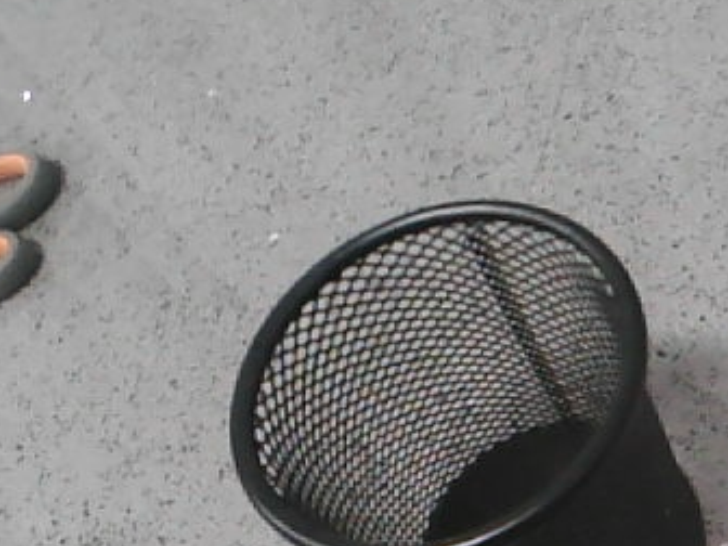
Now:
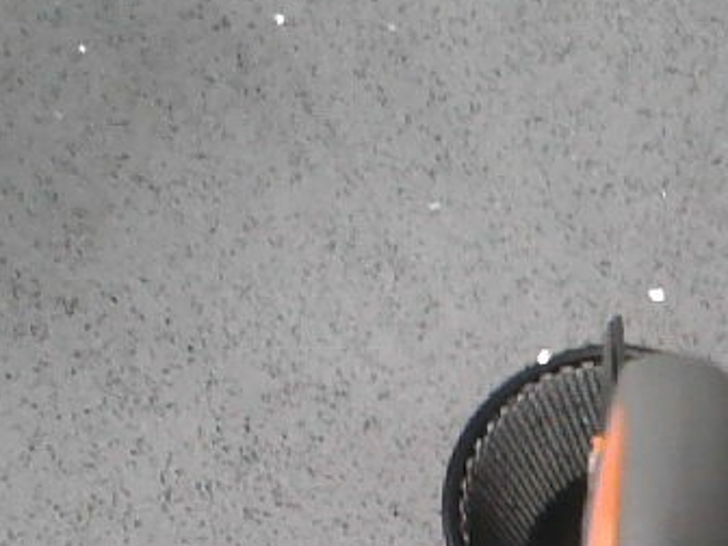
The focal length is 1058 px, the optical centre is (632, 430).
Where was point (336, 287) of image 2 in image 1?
[174, 342]
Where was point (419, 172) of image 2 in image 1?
[254, 210]
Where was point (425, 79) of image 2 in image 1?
[252, 126]
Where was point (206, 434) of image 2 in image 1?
[38, 530]
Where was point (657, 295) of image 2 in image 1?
hidden
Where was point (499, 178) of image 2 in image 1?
[340, 193]
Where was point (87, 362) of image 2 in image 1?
out of view
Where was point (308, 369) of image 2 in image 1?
[149, 432]
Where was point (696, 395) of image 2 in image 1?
moved
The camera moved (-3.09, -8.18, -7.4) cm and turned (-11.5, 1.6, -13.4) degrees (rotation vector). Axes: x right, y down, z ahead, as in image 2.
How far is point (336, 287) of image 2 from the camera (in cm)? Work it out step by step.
Match in image 1: (174, 342)
Lens distortion: small
Corrected for the turn = (174, 342) rotated by (11.5, -1.6, 13.4) degrees = (176, 5)
Disparity in y = 5 - 287 = -282 px
Pixels from centre = 5 - 430 = -425 px
Depth = (focal length * move down - pixels from centre * move ahead) / disparity = (1058 * (-8.18) - (-425) * (-7.4)) / (-282) = (-8654.44 - 3145) / (-282) = -11799.44 / (-282) = 41.8 cm
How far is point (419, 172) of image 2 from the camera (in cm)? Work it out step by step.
Match in image 1: (254, 210)
Lens distortion: small
Corrected for the turn = (254, 210) rotated by (11.5, -1.6, 13.4) degrees = (284, -122)
Disparity in y = -122 - 172 = -294 px
Pixels from centre = -122 - 430 = -552 px
Depth = (focal length * move down - pixels from centre * move ahead) / disparity = (1058 * (-8.18) - (-552) * (-7.4)) / (-294) = (-8654.44 - 4084.8) / (-294) = -12739.24 / (-294) = 43.3 cm
